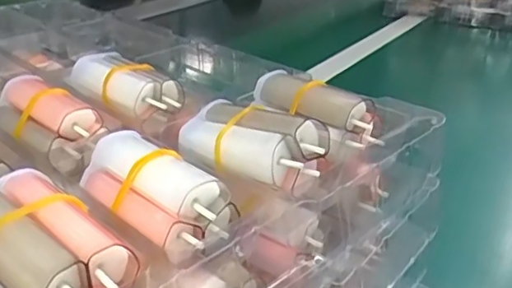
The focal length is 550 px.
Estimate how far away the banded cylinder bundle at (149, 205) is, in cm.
21.4
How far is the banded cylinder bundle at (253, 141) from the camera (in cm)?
23.8
